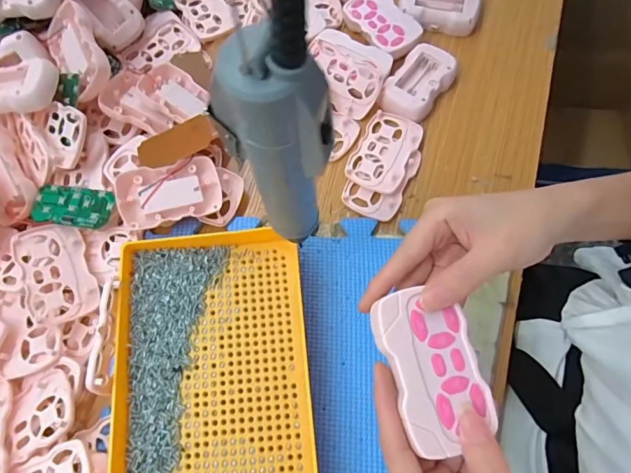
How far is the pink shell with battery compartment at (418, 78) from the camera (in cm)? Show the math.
Opposite edges: (443, 50), (393, 114)
Actual size ~ 8.5 cm
Size in pixels = sqrt((443 - 393)**2 + (114 - 50)**2) = 81 px
Focal length ~ 410 px
Depth = focal length * actual size / size in pixels = 410 * 8.5 / 81 = 43.0 cm
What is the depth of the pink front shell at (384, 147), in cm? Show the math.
Opposite edges: (402, 118), (366, 188)
Actual size ~ 7.8 cm
Size in pixels = sqrt((402 - 366)**2 + (188 - 118)**2) = 79 px
Depth = focal length * actual size / size in pixels = 410 * 7.8 / 79 = 40.5 cm
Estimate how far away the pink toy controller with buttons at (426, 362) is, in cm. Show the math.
Opposite edges: (405, 288), (461, 454)
Actual size ~ 9.7 cm
Size in pixels = sqrt((461 - 405)**2 + (454 - 288)**2) = 175 px
Depth = focal length * actual size / size in pixels = 410 * 9.7 / 175 = 22.7 cm
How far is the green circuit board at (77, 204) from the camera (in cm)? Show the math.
Opposite edges: (34, 201), (113, 211)
Actual size ~ 7.3 cm
Size in pixels = sqrt((113 - 34)**2 + (211 - 201)**2) = 80 px
Depth = focal length * actual size / size in pixels = 410 * 7.3 / 80 = 37.4 cm
